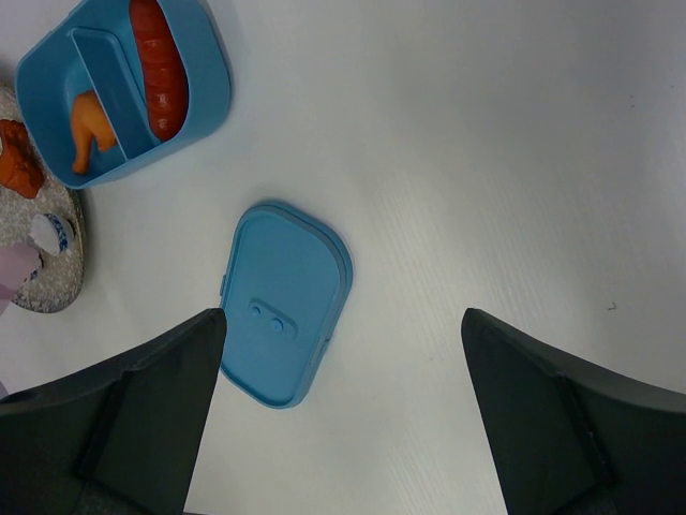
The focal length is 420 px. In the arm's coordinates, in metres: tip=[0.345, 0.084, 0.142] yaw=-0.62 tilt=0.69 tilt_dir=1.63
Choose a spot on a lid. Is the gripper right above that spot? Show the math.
Lid: pixel (286, 283)
Where the gripper would land: (441, 229)
Offset right in the picture: about -0.114 m
Offset up in the picture: about -0.054 m
Picture right, in the arm's axes = (cos(yaw), sin(yaw)) = (cos(-0.62), sin(-0.62)) = (0.814, -0.581)
Picture up, in the arm's axes = (-sin(yaw), cos(yaw)) = (0.581, 0.814)
Move = offset right * picture right + offset up * picture up = -0.114 * (0.814, -0.581) + (-0.054) * (0.581, 0.814) = (-0.124, 0.022) m
Target = tip + move = (0.345, 0.084) + (-0.124, 0.022) = (0.221, 0.106) m
Distance to move = sqrt((-0.124)^2 + 0.022^2) = 0.126 m
Lined up (within 0.02 m)? 0.126 >= 0.02, so no
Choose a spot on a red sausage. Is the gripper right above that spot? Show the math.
Red sausage: pixel (165, 79)
Where the gripper would land: (441, 229)
Offset right in the picture: about -0.184 m
Offset up in the picture: about 0.090 m
Picture right, in the arm's axes = (cos(yaw), sin(yaw)) = (cos(-0.62), sin(-0.62)) = (0.814, -0.581)
Picture up, in the arm's axes = (-sin(yaw), cos(yaw)) = (0.581, 0.814)
Move = offset right * picture right + offset up * picture up = -0.184 * (0.814, -0.581) + 0.090 * (0.581, 0.814) = (-0.097, 0.180) m
Target = tip + move = (0.345, 0.084) + (-0.097, 0.180) = (0.248, 0.264) m
Distance to move = sqrt((-0.097)^2 + 0.180^2) = 0.204 m
Lined up (within 0.02 m)? 0.204 >= 0.02, so no
